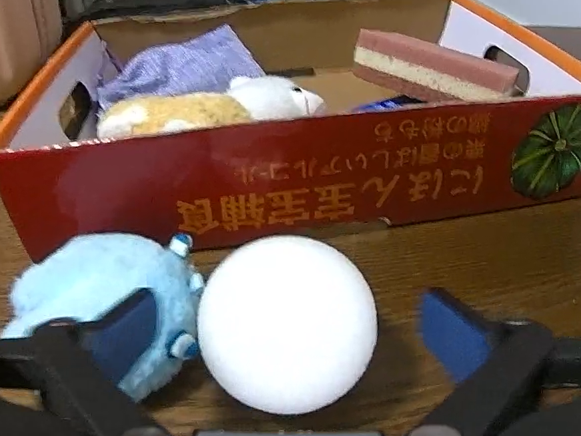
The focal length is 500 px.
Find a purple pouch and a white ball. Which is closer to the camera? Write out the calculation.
Purple pouch: at (207, 63), depth ≈ 36.2 cm
White ball: at (285, 312), depth ≈ 14.5 cm
Compare the depths: 14.5 < 36.2
Closer: white ball
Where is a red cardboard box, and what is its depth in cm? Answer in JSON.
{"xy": [241, 183], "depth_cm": 22.8}
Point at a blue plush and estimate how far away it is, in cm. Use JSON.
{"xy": [100, 270], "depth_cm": 18.2}
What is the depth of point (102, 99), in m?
0.320
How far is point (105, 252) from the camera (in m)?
0.192
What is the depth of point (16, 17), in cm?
39.2
